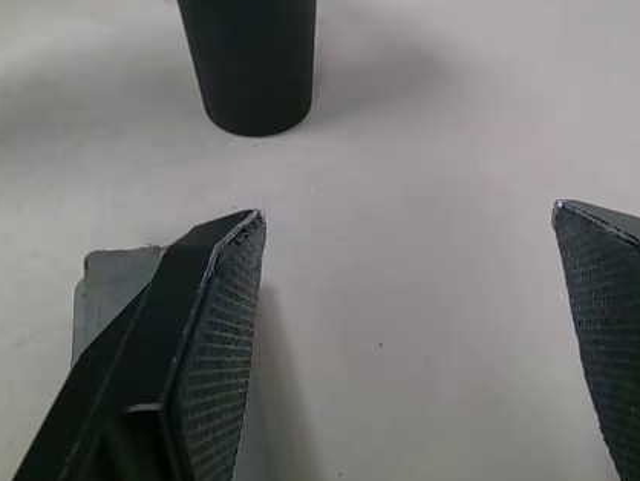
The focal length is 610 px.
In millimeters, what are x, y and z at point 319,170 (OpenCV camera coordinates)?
(0, -34, 297)

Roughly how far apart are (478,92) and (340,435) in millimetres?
212

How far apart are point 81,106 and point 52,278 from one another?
0.396 ft

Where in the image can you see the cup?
(245, 14)

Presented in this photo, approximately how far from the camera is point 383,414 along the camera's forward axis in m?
0.208

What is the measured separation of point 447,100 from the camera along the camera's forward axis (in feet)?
1.081

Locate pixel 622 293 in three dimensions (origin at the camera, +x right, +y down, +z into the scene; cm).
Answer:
(3.9, 0.7, 7.7)

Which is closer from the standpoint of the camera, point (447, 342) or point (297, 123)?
point (447, 342)

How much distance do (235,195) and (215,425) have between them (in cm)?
22.0

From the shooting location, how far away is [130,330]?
0.069 m

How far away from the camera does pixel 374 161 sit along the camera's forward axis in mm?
299

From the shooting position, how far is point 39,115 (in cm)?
33.4

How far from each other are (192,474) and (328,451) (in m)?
0.140

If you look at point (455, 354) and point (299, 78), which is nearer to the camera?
point (455, 354)

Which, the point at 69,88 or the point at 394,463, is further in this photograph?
the point at 69,88

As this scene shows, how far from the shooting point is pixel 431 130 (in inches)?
12.30

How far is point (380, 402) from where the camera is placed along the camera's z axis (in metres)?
0.211

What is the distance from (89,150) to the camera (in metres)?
0.313
